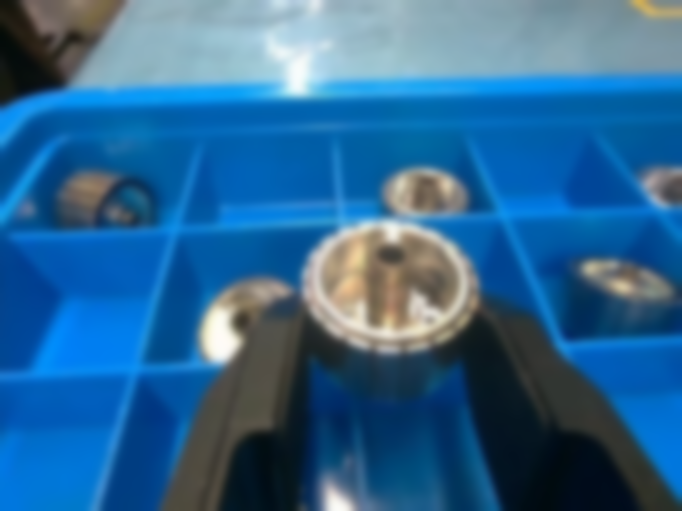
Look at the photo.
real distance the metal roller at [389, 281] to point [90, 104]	0.134m.
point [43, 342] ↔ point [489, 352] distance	0.147m.
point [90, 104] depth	0.151m.
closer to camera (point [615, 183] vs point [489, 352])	Point [489, 352].
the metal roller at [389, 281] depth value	0.084m.
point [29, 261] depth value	0.140m.
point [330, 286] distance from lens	0.094m.
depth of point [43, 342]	0.145m.
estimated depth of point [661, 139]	0.171m.
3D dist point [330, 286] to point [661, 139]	0.164m.
